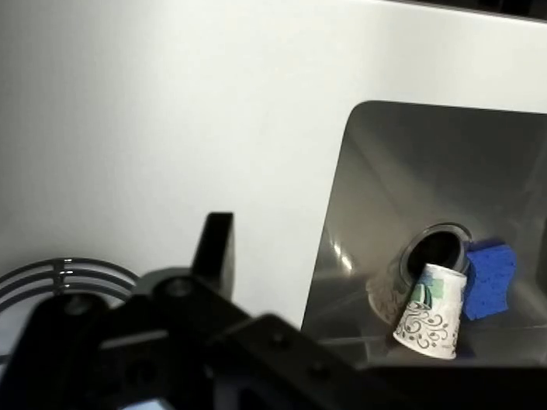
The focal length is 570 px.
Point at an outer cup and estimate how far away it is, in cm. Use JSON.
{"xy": [427, 326], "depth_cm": 82.5}
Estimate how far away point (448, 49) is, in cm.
47.4
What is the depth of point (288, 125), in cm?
46.2
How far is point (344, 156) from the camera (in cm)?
64.1
